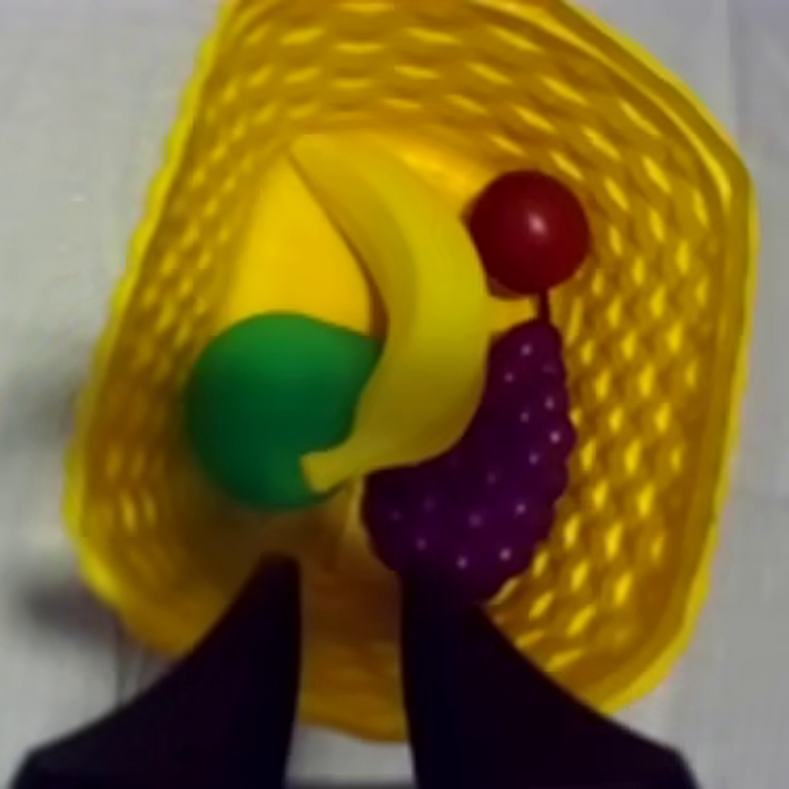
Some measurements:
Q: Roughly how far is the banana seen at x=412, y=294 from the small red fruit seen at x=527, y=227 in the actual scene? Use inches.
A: I get 2.3 inches.
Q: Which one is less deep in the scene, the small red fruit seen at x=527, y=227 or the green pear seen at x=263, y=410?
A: I'd say the green pear.
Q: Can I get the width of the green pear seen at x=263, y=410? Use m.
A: Maybe 0.052 metres.
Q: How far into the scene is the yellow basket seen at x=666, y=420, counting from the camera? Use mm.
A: It's roughly 258 millimetres from the lens.
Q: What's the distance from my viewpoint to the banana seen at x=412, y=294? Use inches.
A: It's about 10.0 inches away.
